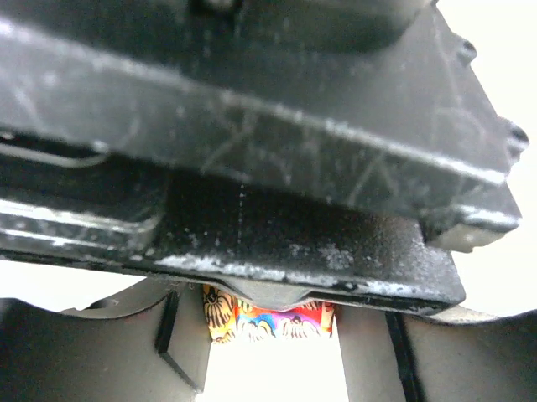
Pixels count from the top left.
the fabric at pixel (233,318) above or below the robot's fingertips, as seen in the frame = below
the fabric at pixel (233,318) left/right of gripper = left
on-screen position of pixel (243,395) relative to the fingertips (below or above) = below
